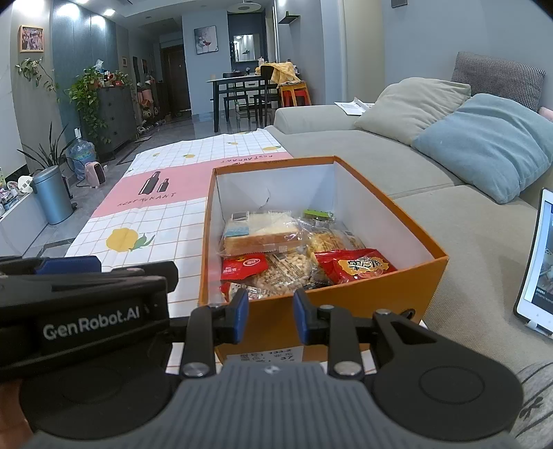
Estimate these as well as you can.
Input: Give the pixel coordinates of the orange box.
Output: (380, 295)
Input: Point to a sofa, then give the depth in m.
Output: (380, 152), 0.767 m
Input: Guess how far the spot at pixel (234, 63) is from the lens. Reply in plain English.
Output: Around 4.272 m.
